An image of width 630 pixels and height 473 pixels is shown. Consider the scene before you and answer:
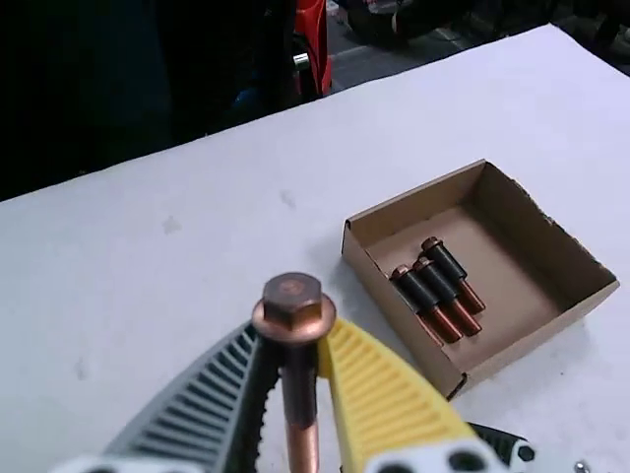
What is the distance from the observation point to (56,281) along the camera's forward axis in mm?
383

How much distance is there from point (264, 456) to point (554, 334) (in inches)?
9.56

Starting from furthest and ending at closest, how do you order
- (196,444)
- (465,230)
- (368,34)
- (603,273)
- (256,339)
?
(368,34) → (465,230) → (603,273) → (256,339) → (196,444)

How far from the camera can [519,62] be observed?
58.5 cm

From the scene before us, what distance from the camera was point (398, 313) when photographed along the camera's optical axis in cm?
34.2

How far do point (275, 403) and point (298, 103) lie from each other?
0.64 m

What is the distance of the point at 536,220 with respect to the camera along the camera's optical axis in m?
0.38

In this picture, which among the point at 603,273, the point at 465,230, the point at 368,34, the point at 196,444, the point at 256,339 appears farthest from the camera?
the point at 368,34

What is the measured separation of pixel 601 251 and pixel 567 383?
144 millimetres

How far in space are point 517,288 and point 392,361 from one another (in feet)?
1.06

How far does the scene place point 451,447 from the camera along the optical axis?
0.255 feet

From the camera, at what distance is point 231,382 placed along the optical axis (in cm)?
9.7

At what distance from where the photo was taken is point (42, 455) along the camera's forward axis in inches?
11.91

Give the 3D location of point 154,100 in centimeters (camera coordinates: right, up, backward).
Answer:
(-17.3, 14.7, -47.4)

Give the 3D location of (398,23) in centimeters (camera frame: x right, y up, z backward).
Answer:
(30.8, 81.6, -169.2)

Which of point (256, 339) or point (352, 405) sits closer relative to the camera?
point (352, 405)

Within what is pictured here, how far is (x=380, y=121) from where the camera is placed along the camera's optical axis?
511 millimetres

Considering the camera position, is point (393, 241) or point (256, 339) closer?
point (256, 339)

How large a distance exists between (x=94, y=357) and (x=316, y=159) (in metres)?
0.28

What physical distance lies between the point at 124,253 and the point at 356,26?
5.316ft

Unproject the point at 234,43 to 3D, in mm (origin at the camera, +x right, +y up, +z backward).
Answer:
(-121, 285, -655)

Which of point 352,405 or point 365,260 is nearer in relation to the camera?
point 352,405

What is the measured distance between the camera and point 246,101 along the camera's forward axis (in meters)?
0.81
